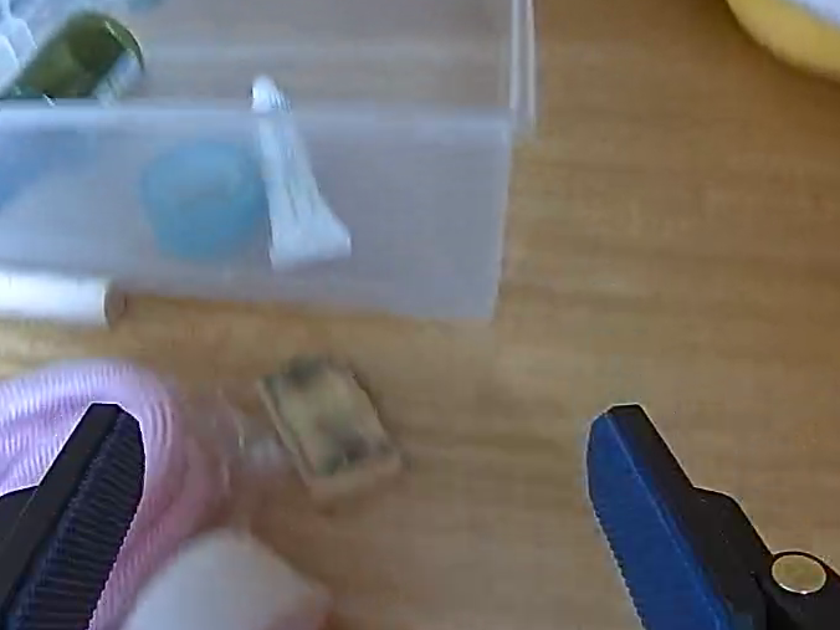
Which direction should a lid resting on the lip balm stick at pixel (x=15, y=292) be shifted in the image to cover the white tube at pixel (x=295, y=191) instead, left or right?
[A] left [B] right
B
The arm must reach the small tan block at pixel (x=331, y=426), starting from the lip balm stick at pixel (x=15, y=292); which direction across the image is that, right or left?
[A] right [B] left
A
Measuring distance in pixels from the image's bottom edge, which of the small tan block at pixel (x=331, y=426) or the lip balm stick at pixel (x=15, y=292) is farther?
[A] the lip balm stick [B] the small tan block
A
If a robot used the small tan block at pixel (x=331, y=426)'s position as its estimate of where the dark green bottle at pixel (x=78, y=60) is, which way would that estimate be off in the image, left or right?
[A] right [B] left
A
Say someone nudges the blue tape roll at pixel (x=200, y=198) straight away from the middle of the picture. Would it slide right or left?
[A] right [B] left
B
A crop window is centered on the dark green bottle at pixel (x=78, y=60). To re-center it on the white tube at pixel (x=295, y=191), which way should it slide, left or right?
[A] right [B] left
A
